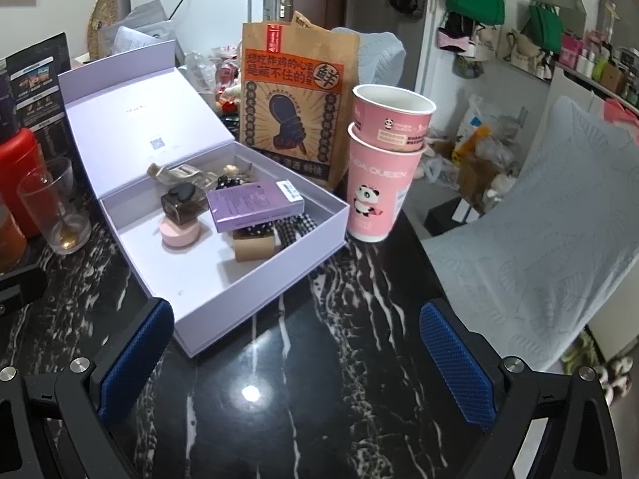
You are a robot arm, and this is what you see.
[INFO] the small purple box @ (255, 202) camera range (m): 0.292
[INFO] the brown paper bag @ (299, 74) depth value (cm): 35.2
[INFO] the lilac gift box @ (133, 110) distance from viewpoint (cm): 40.7
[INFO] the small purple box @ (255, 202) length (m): 0.090
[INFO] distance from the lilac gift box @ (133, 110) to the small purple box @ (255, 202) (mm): 290
